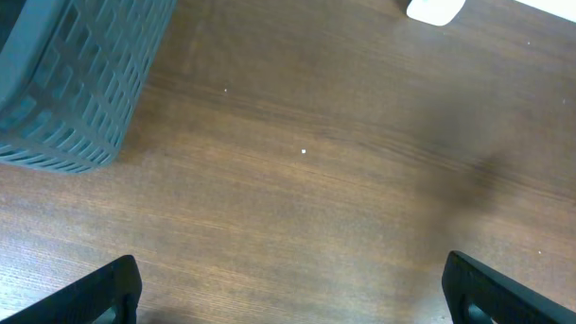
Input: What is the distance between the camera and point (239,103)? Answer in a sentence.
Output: In camera coordinates, point (239,103) has a depth of 47.2 centimetres.
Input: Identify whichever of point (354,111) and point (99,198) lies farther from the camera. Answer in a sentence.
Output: In terms of distance to the camera, between point (354,111) and point (99,198) the larger belongs to point (354,111).
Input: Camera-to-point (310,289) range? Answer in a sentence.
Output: Seen from the camera, point (310,289) lies at a depth of 42.8 centimetres.
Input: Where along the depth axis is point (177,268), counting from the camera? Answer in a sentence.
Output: The picture puts point (177,268) at a depth of 40.5 centimetres.
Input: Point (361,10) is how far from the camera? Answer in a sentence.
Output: Looking through the camera, point (361,10) is about 55.7 centimetres away.
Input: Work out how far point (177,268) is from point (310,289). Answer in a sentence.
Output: The estimated distance from point (310,289) to point (177,268) is 18.3 centimetres.
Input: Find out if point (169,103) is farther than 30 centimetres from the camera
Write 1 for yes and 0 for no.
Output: 1
